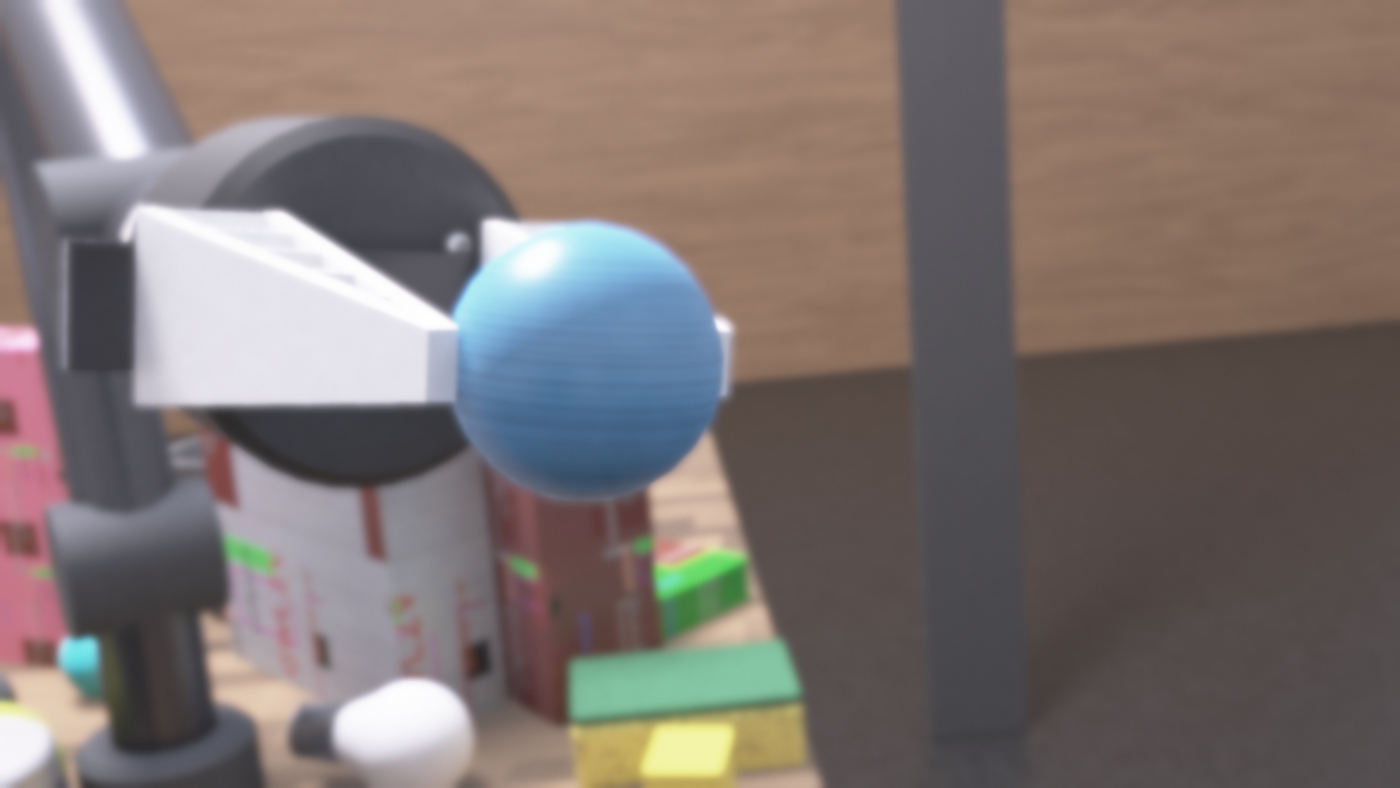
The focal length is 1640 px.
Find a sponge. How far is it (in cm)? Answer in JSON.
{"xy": [684, 699], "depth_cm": 69.6}
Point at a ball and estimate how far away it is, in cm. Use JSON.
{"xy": [586, 364], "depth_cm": 21.7}
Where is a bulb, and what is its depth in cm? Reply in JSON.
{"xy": [388, 737], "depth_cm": 67.3}
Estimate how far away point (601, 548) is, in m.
0.76
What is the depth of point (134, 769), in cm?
66.8
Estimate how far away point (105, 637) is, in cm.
67.1
